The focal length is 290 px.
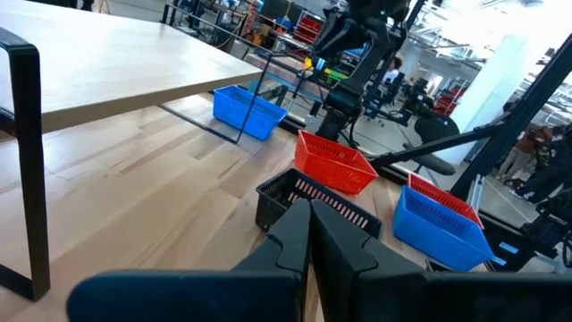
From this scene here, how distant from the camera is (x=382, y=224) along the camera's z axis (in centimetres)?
39.1

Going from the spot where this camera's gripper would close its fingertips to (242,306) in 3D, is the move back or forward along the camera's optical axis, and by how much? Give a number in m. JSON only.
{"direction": "back", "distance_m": 0.075}

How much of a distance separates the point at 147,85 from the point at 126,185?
6.33 inches

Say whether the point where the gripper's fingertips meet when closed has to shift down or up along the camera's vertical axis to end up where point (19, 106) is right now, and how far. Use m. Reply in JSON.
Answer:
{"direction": "up", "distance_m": 0.044}

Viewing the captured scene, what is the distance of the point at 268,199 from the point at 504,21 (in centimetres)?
402.4

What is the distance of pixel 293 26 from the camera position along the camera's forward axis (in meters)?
3.161

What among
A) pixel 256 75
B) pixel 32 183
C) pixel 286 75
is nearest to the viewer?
pixel 32 183

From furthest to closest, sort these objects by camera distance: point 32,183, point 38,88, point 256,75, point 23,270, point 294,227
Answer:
point 256,75
point 23,270
point 32,183
point 38,88
point 294,227

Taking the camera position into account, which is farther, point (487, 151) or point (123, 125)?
point (487, 151)

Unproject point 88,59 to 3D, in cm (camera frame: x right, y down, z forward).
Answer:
(-15.7, -8.2, 22.5)

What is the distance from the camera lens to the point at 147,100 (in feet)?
0.716

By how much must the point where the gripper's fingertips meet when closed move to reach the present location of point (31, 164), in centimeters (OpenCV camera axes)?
(-14.1, -1.9, 3.7)

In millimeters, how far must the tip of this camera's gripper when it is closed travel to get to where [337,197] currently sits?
318

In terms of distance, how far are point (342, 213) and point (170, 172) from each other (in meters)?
0.249

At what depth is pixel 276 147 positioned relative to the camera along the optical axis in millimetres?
625

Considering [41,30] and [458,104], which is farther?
[458,104]

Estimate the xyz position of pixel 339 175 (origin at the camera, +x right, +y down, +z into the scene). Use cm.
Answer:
(9.8, 2.3, 55.6)

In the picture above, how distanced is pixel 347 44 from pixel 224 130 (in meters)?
0.321

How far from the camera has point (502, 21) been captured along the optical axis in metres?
3.148

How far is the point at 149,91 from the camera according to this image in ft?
0.720

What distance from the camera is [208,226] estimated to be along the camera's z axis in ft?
1.103

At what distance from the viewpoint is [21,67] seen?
4.75 inches

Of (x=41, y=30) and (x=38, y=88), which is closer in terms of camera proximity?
(x=38, y=88)

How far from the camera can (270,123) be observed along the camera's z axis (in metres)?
0.609

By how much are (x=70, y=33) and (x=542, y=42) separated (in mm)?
4104

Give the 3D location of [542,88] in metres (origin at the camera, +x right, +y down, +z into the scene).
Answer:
(0.539, -0.158, 0.605)

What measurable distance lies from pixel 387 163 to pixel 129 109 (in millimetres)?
660
